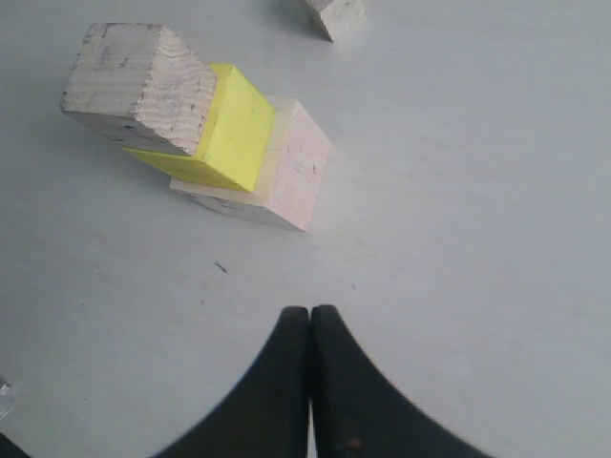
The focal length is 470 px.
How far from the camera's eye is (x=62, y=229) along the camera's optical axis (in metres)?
0.475

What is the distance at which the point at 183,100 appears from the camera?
0.801ft

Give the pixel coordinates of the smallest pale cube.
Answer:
(334, 14)

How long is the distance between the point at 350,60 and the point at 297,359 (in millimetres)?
353

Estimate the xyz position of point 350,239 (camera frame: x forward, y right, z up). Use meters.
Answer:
(0.359, 0.036, -0.023)

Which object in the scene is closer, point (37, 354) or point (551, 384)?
point (551, 384)

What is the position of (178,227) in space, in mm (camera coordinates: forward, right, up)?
(423, -113, -16)

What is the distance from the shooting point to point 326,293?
0.355 metres

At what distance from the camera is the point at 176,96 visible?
23.9 cm

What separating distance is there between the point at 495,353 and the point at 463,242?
7.4 centimetres

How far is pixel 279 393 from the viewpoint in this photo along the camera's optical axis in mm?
76

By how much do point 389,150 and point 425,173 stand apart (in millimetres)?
34

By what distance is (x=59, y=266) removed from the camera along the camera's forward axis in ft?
1.521

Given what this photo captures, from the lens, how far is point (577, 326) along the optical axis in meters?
0.291

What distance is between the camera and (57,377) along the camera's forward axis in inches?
16.91

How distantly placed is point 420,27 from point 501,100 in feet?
0.311

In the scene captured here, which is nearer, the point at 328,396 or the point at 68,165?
the point at 328,396

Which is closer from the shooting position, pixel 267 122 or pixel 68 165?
pixel 267 122
